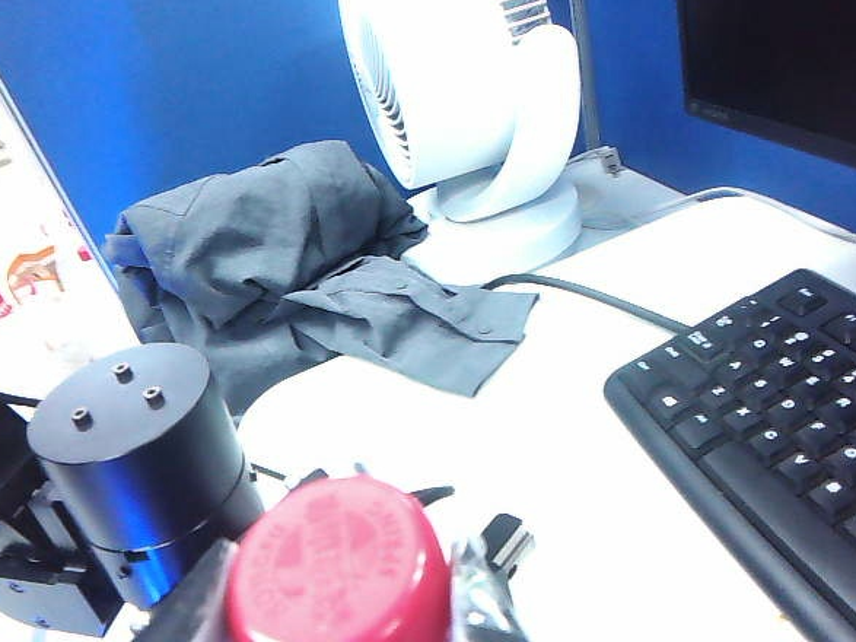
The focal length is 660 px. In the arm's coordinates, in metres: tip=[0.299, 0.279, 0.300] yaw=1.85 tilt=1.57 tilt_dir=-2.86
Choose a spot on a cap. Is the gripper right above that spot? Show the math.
Cap: at (340, 562)
Spot straight below the gripper: (343, 547)
Gap right in the image ≈ 0.001 m
Gap up in the image ≈ -0.007 m
Image right, in the arm's axes = (cos(yaw), sin(yaw)) = (cos(1.85), sin(1.85)) = (-0.276, 0.961)
Image up, in the arm's axes = (-sin(yaw), cos(yaw)) = (-0.961, -0.276)
Move = gap right × image right + gap up × image up = 0.001 × (-0.276, 0.961) + (-0.007) × (-0.961, -0.276) = (0.006, 0.003) m
New position = tip + move = (0.299, 0.279) + (0.006, 0.003) = (0.305, 0.282) m
Distance to move = √(0.006² + 0.003²) = 0.007 m
Lined up (within 0.02 m)? 0.007 < 0.02, so yes
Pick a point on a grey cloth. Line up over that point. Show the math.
Grey cloth: at (296, 264)
Spot straight below the gripper: (343, 547)
Gap right in the image ≈ -0.125 m
Gap up in the image ≈ 0.395 m
Image right, in the arm's axes = (cos(yaw), sin(yaw)) = (cos(1.85), sin(1.85)) = (-0.276, 0.961)
Image up, in the arm's axes = (-sin(yaw), cos(yaw)) = (-0.961, -0.276)
Move = gap right × image right + gap up × image up = -0.125 × (-0.276, 0.961) + 0.395 × (-0.961, -0.276) = (-0.345, -0.229) m
New position = tip + move = (0.299, 0.279) + (-0.345, -0.229) = (-0.046, 0.050) m
Distance to move = √((-0.345)² + (-0.229)²) = 0.414 m
Already lined up (within 0.02 m)? 0.414 ≥ 0.02, so no
